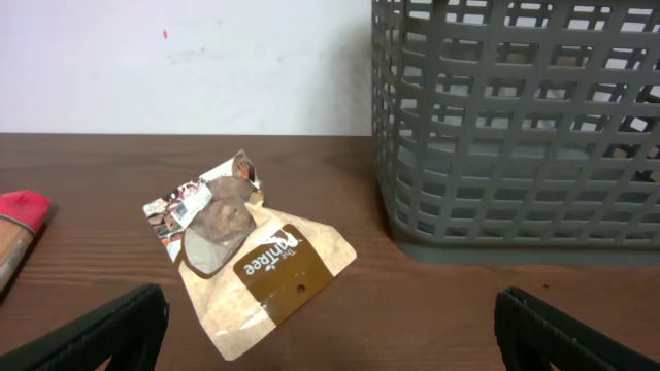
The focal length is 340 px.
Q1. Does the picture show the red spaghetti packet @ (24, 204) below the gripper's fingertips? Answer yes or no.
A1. No.

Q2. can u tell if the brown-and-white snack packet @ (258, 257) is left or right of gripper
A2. Left, I think.

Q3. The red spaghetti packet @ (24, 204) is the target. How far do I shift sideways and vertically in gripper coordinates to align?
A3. You'd move 326 mm left and 100 mm down.

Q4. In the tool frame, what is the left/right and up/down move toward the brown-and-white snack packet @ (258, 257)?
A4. You'd move 66 mm left and 116 mm down.

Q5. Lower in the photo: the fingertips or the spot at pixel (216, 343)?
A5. The spot at pixel (216, 343) is lower in the photo.

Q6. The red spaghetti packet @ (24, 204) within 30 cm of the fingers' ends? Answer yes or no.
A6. No

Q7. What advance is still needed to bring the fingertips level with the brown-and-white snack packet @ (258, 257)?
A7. 169 mm ahead.

